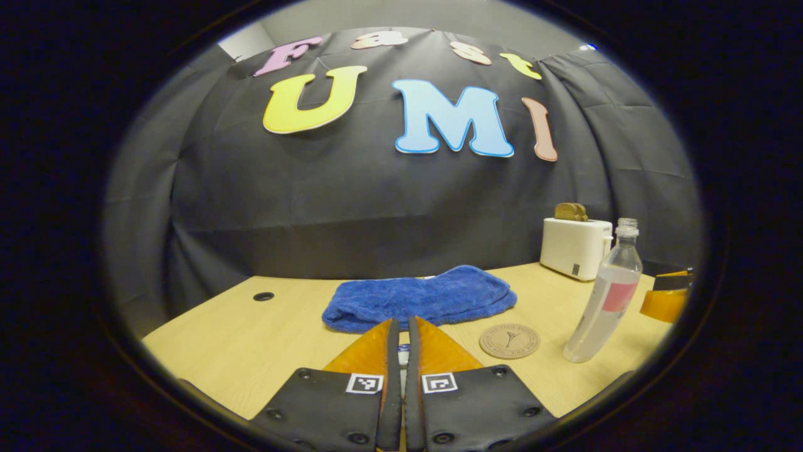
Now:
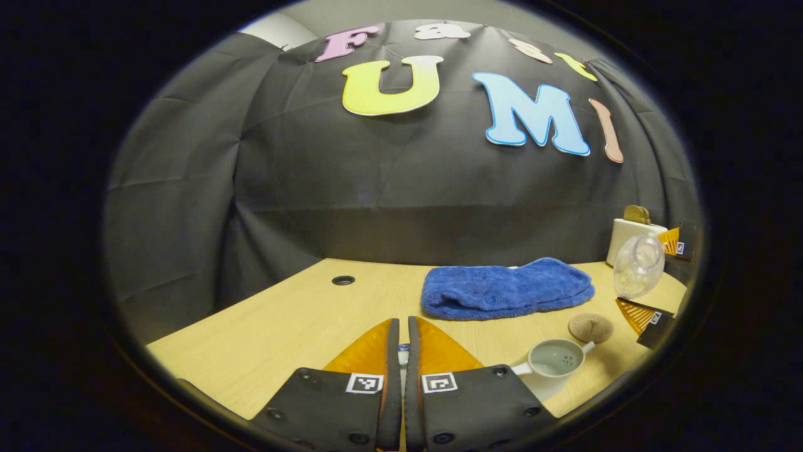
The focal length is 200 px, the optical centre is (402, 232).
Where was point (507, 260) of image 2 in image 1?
[427, 269]
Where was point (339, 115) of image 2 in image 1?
[259, 133]
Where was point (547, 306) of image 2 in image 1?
[456, 317]
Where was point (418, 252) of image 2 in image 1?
[336, 266]
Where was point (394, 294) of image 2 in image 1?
[305, 309]
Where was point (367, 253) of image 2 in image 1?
[287, 270]
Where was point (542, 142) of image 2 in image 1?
[457, 147]
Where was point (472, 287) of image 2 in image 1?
[373, 301]
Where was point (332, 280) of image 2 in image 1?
[254, 296]
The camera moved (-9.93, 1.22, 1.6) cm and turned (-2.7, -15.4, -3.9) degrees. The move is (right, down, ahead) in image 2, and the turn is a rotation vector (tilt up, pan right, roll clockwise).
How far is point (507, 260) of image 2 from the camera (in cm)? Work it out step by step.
Match in image 1: (427, 269)
Lens distortion: too large to triangulate
Depth ≈ 52.9 cm
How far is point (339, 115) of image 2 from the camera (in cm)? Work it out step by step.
Match in image 1: (259, 133)
Lens distortion: too large to triangulate
Depth ≈ 52.0 cm
